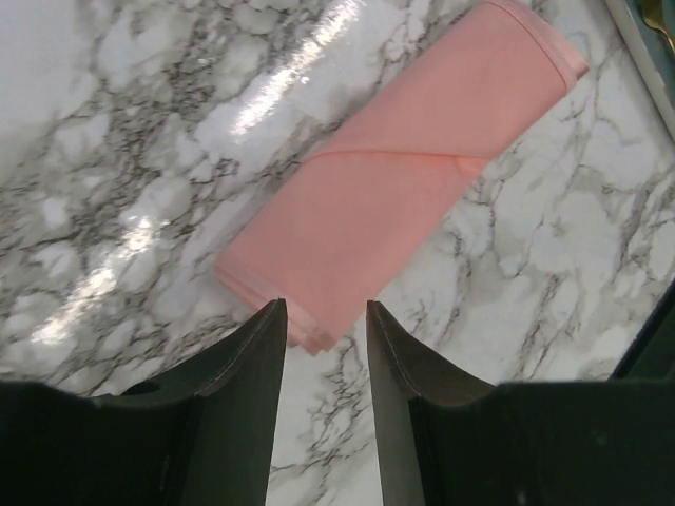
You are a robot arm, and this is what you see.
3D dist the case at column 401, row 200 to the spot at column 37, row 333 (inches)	8.1
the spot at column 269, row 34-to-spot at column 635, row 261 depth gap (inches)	4.9
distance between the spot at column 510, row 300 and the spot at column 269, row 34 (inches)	9.7
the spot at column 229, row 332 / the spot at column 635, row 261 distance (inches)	13.7
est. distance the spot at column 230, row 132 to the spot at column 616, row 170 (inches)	12.2
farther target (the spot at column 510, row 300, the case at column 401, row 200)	spot at column 510, row 300
